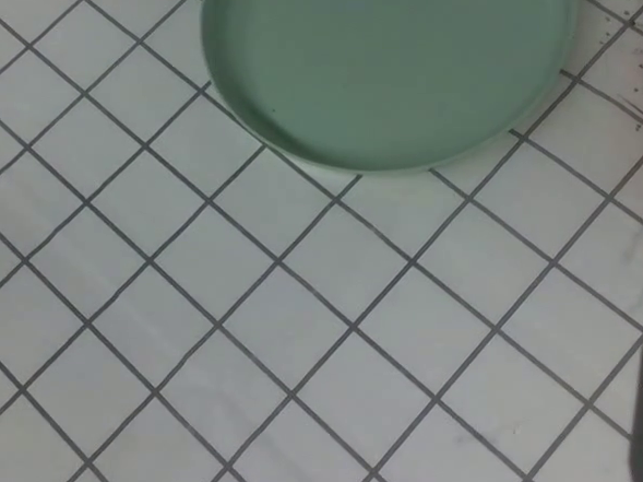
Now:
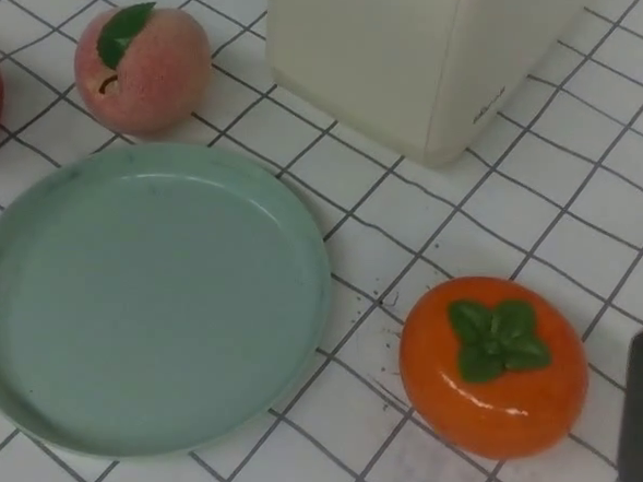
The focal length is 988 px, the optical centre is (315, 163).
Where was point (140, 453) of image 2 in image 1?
[382, 168]
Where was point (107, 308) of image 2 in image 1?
[342, 31]
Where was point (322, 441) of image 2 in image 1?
[569, 160]
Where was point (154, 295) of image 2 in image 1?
[389, 17]
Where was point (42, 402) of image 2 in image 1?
[284, 122]
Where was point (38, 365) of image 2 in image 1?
[278, 87]
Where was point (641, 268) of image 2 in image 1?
out of view
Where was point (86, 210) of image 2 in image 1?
out of view
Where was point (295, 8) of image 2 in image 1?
out of view
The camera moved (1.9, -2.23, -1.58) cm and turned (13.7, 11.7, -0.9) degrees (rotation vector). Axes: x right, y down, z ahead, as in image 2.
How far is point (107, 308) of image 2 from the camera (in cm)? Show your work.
Same point in image 1: (342, 31)
Lens distortion: small
Corrected for the turn = (342, 31) rotated by (-13.7, -11.7, 0.9) degrees = (138, 268)
Shift in y = 268 - 308 = -40 px
Pixels from centre = 268 - 163 = 105 px
Depth = (focal length · move down - pixels from centre · move ahead) / shift = (988 · (-2.23) - 105 · (-1.58)) / (-40) = (-2203.24 - (-165.9)) / (-40) = -2037.34 / (-40) = 50.9 cm
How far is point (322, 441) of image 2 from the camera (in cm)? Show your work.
Same point in image 1: (569, 160)
Lens distortion: small
Corrected for the turn = (569, 160) rotated by (-13.7, -11.7, 0.9) degrees = (363, 400)
Shift in x = 363 - 322 = 41 px
Pixels from centre = 363 - 315 = 48 px
Depth = (focal length · move right - pixels from centre · move ahead) / shift = (988 · 1.9 - 48 · (-1.58)) / 41 = (1877.2 - (-75.84)) / 41 = 1953.04 / 41 = 47.6 cm
